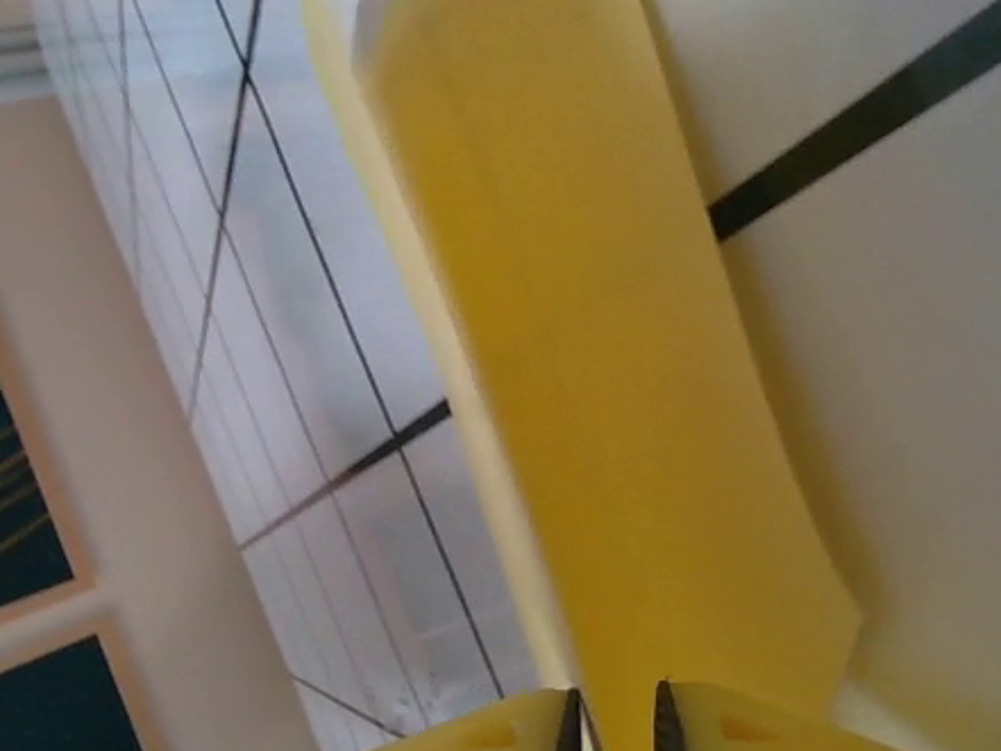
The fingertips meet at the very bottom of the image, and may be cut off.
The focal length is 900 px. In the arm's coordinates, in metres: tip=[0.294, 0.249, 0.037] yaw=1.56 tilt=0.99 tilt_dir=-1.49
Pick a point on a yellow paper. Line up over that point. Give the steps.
Yellow paper: at (507, 123)
Going straight down, the gripper lands at: (787, 636)
Error right in the image ~ -0.060 m
Error up in the image ~ 0.047 m
Image right, in the arm's axes = (cos(yaw), sin(yaw)) = (cos(1.56), sin(1.56)) = (0.011, 1.000)
Image up, in the arm's axes = (-sin(yaw), cos(yaw)) = (-1.000, 0.011)
Move = error right * image right + error up * image up = -0.060 * (0.011, 1.000) + 0.047 * (-1.000, 0.011) = (-0.048, -0.059) m
Goal = tip + move = (0.294, 0.249) + (-0.048, -0.059) = (0.246, 0.190) m
Distance to move = sqrt((-0.048)**2 + (-0.059)**2) = 0.076 m
Lined up before moving (within 0.02 m)? 0.076 >= 0.02, so no
